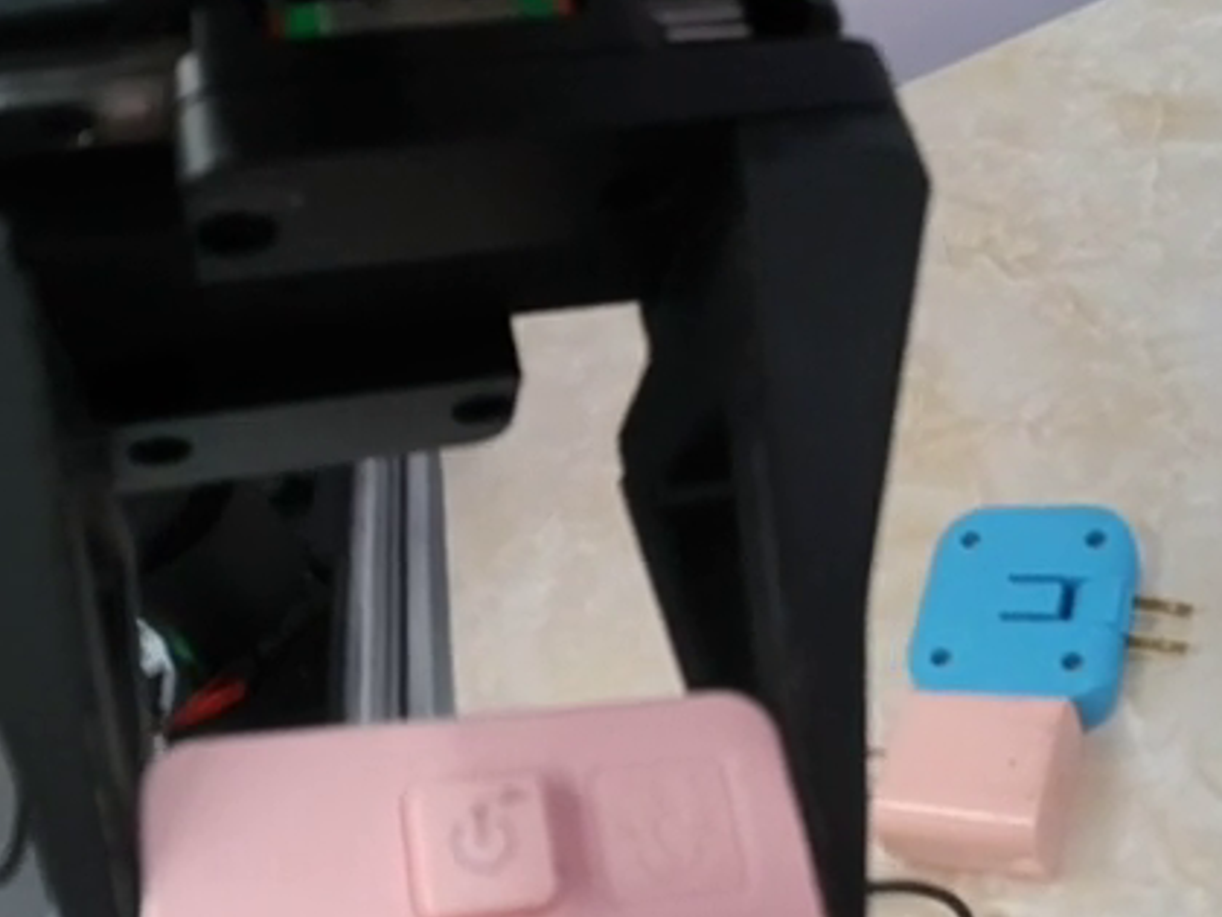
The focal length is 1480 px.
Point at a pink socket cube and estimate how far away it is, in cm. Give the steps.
Location: (976, 781)
Endpoints: (968, 867), (984, 696)
Size in pixels = √((984 − 968)² + (867 − 696)²) = 172 px
Real size ≈ 4.2 cm
Distance = focal length × real size ÷ size in pixels = 1480 × 4.2 ÷ 172 = 36.1 cm
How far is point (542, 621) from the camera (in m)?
0.492
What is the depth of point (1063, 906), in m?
0.340
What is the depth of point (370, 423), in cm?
17.8
